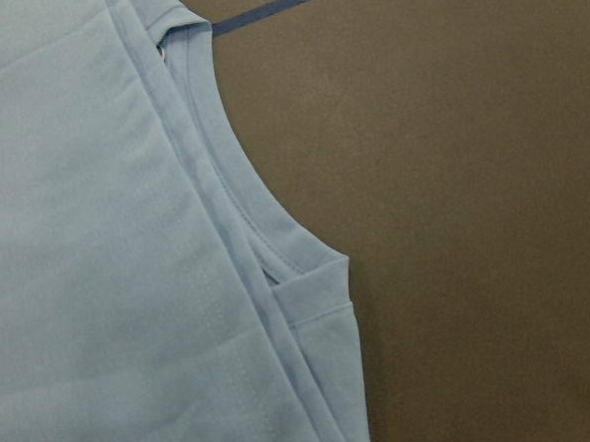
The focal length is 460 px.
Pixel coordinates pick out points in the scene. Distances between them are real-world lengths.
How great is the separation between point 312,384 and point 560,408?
8.5cm

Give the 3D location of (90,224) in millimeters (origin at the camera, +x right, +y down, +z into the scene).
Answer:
(-94, 2, 215)

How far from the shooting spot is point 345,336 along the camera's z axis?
0.176 metres

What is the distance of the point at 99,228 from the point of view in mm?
213

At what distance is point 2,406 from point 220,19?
21.9 cm

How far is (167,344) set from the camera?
18.5 centimetres

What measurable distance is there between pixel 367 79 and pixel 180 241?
0.399 ft

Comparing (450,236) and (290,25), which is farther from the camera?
(290,25)

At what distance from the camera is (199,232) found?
20.3cm

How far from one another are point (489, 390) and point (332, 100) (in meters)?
0.146

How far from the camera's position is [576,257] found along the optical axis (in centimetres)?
17.7

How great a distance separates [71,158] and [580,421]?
245mm

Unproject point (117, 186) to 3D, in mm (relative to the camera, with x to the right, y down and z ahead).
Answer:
(-85, -17, 222)

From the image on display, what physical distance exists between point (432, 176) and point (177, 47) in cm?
15.8

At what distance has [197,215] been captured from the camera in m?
0.207

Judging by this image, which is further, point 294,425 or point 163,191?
point 163,191

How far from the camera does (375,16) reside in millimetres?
248

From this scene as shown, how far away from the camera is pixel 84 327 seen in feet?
0.635

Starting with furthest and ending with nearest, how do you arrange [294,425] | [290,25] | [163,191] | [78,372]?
[290,25], [163,191], [78,372], [294,425]

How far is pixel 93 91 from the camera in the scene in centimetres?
25.1

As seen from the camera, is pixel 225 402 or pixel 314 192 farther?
pixel 314 192

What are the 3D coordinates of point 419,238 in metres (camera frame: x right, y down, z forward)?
(0.052, 0.007, 0.191)

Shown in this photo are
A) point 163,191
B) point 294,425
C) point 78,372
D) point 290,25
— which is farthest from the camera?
point 290,25
